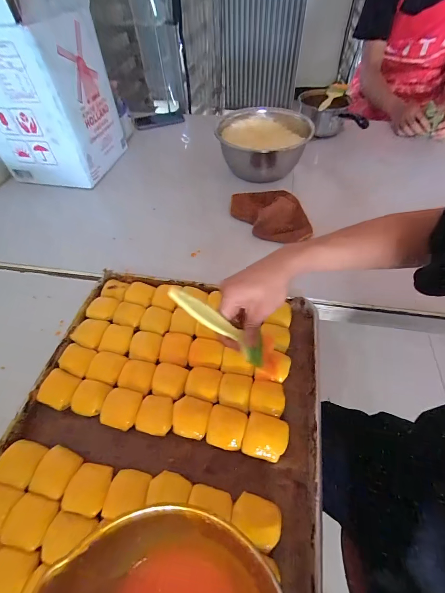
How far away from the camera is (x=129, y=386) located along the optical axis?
1.332 ft

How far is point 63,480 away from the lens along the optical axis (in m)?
0.346

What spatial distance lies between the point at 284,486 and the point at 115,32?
1.634 m

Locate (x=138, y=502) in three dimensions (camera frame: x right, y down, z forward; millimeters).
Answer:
(-96, 237, 320)

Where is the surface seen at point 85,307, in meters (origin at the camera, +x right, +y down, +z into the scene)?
(-0.240, 0.020, 0.487)

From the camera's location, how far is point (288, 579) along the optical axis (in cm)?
28.2

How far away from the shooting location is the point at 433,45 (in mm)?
1014

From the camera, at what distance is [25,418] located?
0.383 metres

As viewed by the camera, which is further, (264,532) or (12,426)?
(12,426)

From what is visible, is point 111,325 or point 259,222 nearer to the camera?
point 111,325

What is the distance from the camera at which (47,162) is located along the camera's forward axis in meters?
0.696

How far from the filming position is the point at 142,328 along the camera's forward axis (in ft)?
1.537

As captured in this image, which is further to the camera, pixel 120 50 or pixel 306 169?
pixel 120 50

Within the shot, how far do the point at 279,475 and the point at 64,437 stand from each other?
0.948 ft

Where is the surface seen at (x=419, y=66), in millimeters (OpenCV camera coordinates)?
(728, -850, 1030)

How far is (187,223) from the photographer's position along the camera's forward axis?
936 millimetres

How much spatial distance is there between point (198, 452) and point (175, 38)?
1.122 m

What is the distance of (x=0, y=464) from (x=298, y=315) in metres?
0.464

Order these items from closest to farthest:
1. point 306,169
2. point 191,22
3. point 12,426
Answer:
point 12,426 → point 306,169 → point 191,22

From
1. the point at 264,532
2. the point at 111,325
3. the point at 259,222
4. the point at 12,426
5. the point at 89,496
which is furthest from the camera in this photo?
the point at 259,222

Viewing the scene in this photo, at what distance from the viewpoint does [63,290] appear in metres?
0.553

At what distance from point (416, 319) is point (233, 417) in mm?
371

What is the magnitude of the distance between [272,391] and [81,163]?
687 mm
